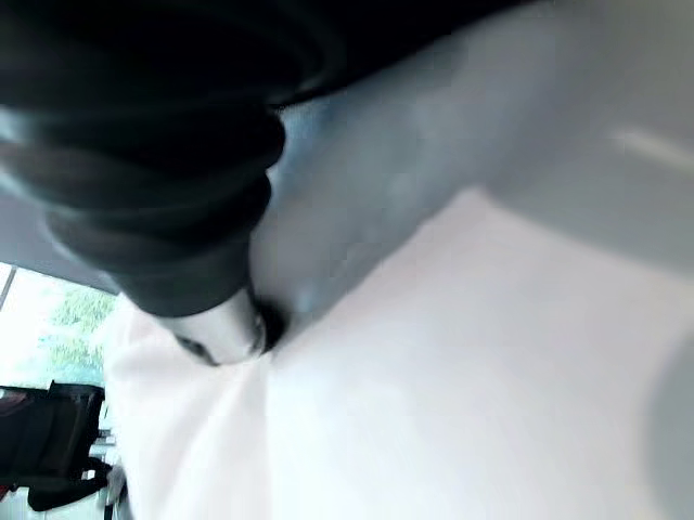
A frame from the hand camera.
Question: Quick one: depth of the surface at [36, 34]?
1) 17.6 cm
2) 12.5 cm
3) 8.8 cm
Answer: 3

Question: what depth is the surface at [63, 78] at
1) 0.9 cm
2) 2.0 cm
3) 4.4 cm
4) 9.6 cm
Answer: 4

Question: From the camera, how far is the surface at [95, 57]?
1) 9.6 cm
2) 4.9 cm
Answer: 1

